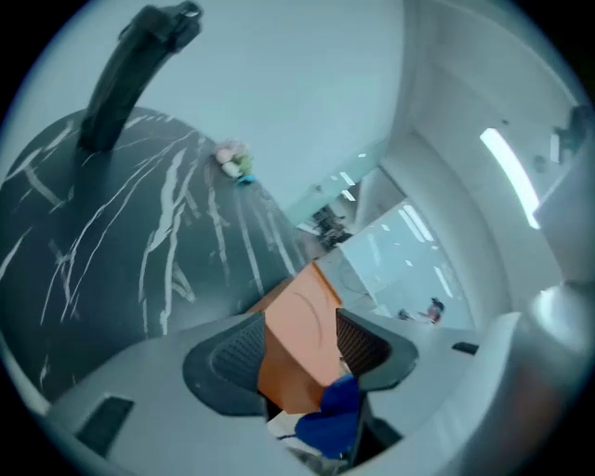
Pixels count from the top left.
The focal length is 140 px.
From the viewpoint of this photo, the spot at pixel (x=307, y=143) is 1.22 m away.
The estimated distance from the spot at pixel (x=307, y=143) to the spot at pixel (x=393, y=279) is 2.58 m.
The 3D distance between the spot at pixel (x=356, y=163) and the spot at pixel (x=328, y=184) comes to 0.58 m.
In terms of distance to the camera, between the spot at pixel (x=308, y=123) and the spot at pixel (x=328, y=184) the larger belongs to the spot at pixel (x=328, y=184).
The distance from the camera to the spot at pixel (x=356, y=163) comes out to 1.98 m.
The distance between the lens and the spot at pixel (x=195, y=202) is 0.22 m.
